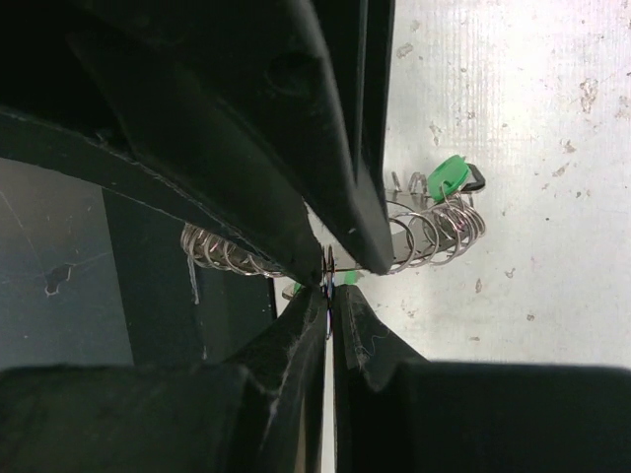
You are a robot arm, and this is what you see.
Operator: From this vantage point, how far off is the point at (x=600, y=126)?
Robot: 26.9 cm.
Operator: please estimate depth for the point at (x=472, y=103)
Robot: 28.3 cm.
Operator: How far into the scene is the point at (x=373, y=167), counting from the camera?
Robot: 12.1 cm.
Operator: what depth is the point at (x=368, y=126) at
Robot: 11.8 cm.
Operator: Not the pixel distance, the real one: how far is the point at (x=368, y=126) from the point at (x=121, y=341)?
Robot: 35.0 cm.
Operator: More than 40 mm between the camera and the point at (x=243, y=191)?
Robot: Yes.
